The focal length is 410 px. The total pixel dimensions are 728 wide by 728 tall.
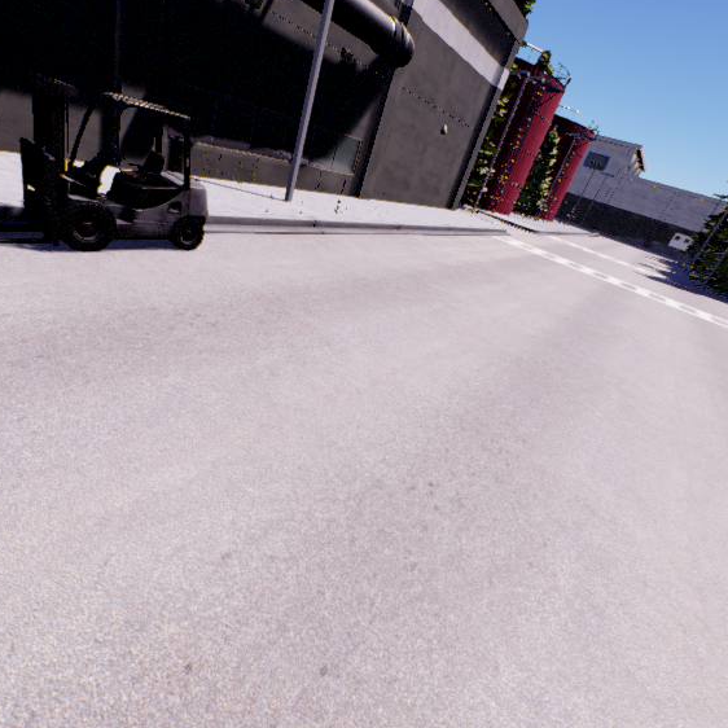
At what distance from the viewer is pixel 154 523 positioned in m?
2.89

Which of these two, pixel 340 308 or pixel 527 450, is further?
pixel 340 308

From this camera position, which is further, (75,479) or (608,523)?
(608,523)

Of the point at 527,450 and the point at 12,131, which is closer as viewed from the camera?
the point at 527,450

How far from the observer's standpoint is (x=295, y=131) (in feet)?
48.6

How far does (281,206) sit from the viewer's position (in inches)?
487

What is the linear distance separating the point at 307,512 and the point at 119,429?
1744 mm

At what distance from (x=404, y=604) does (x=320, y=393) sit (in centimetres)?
245

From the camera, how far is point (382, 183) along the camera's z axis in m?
20.5

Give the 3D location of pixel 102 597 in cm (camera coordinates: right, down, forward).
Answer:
(-151, 134, 242)

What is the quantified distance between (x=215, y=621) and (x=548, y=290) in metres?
14.6

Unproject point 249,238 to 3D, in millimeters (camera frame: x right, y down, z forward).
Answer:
(-2651, -2901, 9382)

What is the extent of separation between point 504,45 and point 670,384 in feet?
76.8

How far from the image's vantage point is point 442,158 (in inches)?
944

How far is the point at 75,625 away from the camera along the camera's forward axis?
2.28 metres

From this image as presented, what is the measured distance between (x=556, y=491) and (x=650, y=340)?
10318 mm

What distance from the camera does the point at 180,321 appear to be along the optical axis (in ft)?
17.4

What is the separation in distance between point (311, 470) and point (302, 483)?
19 centimetres

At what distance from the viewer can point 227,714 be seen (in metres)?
2.17

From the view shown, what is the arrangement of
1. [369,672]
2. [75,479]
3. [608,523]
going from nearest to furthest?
[369,672]
[75,479]
[608,523]

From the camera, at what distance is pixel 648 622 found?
3.49 meters

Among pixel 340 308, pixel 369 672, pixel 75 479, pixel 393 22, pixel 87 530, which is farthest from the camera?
pixel 393 22

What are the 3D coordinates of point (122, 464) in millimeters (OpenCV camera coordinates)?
(-1878, 773, 3219)
